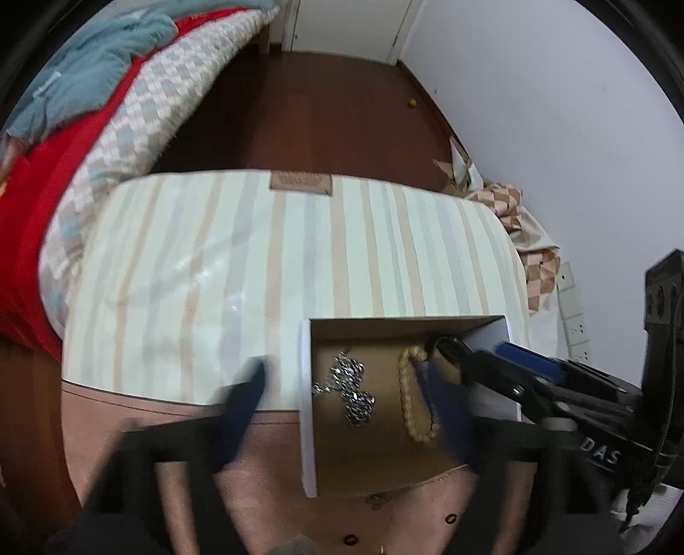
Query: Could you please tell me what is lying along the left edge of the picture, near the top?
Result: A bed with bedding
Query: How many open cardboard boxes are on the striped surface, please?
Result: One
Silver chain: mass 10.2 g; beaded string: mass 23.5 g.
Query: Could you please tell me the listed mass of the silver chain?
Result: The silver chain's listed mass is 10.2 g.
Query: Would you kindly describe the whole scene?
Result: The view looks down on a table with a striped cover, where an open box holds a silver chain and a string of beige beads. A black robotic arm reaches in from the right, and blurry dark gripper jaws appear at the bottom. Behind the table are a bed with colourful bedding, a dark reddish-brown floor and a white wall.
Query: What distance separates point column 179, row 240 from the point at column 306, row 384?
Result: 20.2 centimetres.
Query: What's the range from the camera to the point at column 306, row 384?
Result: 14.9 centimetres.
